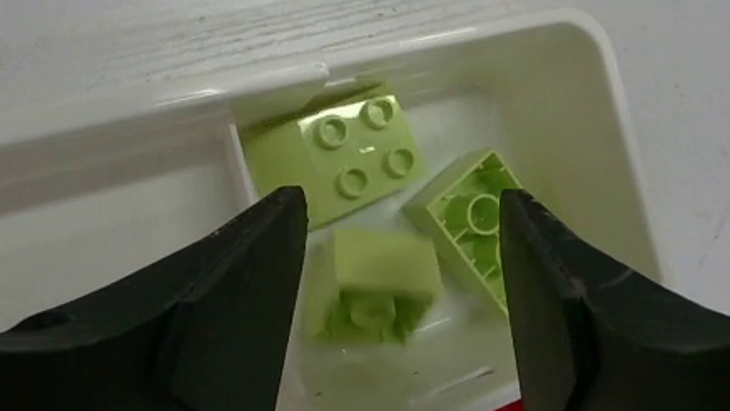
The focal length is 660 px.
[request] Cutting the print down the middle and keeping only the right piece, would you still have most of the white tray near (34,206)?
a. yes
b. no
[reply] b
[request] If I push the white tray near (34,206) from its left side, will it move toward the centre or away from the centre of the photo?
a. away from the centre
b. toward the centre
[reply] b
